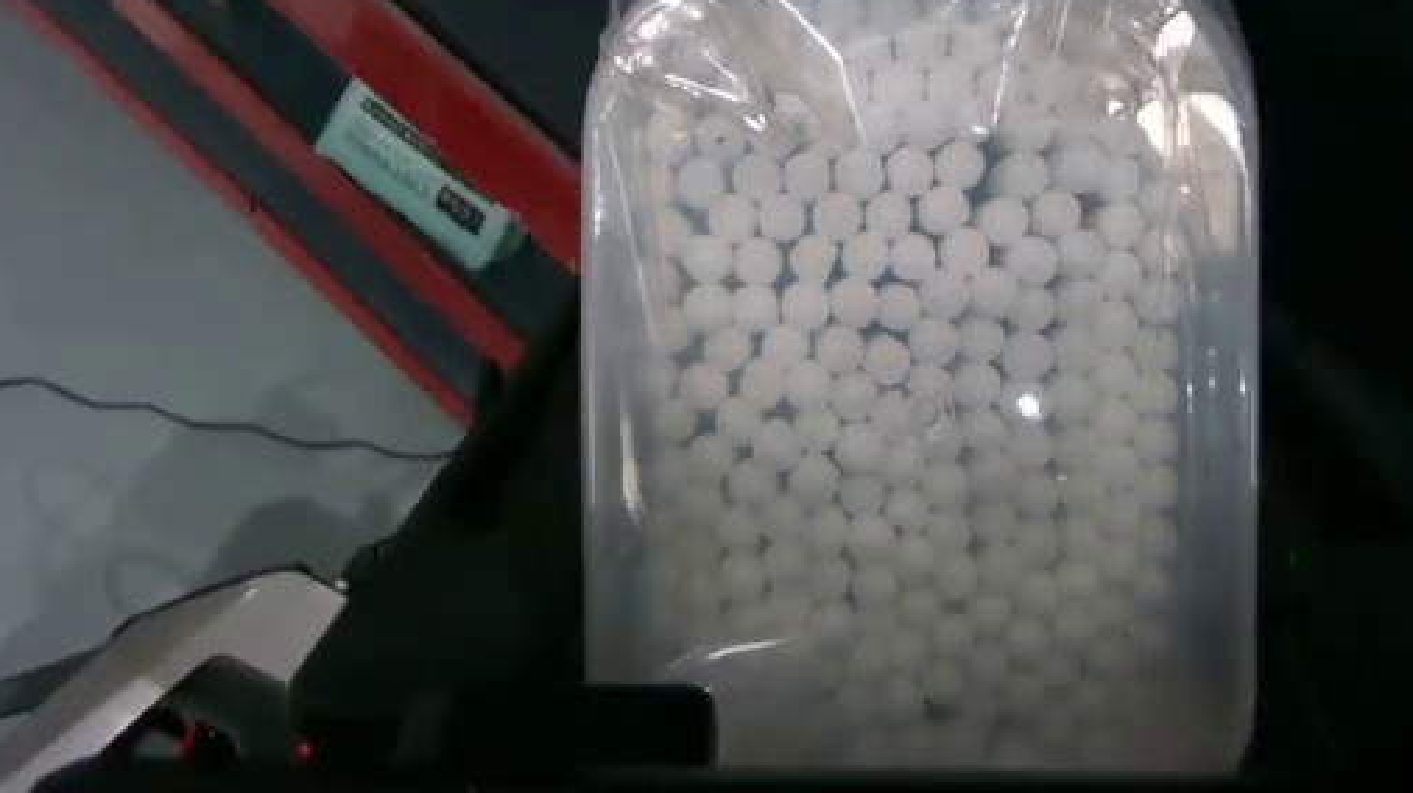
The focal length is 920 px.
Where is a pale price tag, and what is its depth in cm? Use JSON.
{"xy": [414, 180], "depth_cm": 74.1}
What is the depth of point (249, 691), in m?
0.890
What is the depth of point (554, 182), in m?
0.344
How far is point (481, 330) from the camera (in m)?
0.760
